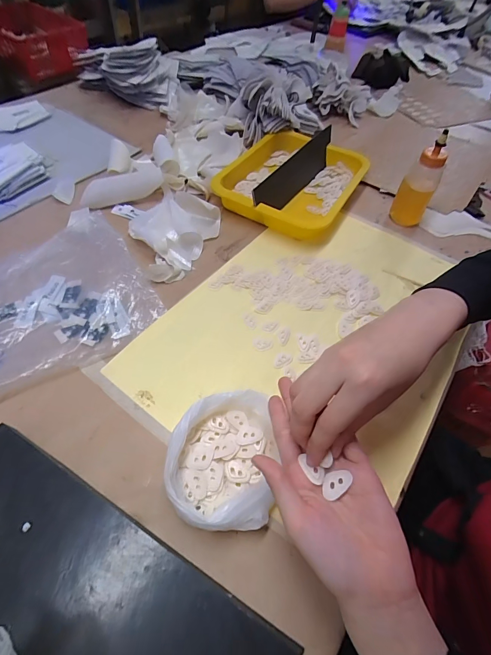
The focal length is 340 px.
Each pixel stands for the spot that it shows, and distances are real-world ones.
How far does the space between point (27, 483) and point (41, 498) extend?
0.057 feet

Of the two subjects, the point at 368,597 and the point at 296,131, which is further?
the point at 296,131

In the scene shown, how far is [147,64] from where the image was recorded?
0.681 m

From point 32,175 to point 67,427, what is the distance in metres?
0.430

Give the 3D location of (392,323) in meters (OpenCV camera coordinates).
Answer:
(0.117, -0.003, 0.271)

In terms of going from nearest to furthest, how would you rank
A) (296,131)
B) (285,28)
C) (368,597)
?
1. (368,597)
2. (296,131)
3. (285,28)

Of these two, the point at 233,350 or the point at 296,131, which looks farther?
the point at 296,131

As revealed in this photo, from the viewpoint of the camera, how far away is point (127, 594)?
0.796 ft

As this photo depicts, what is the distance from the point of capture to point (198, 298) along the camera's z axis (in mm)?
430

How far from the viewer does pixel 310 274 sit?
0.470 m

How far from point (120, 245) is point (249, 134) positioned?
361 mm

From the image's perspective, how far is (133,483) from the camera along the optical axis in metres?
0.307

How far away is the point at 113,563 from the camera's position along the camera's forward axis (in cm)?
25.3

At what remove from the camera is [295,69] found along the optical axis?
0.763 meters

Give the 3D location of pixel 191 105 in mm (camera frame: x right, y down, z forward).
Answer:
(-112, -457, 698)

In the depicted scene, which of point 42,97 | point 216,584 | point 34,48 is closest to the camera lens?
point 216,584

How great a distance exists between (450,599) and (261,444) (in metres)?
0.241

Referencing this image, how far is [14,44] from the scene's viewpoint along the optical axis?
1531mm

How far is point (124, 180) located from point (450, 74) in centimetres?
116.8

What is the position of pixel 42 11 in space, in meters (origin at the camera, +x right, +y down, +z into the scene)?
(-1.044, -1.621, 1.740)

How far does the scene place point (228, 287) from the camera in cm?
45.0

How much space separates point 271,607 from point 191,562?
0.070 metres

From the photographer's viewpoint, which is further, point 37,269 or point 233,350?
point 37,269
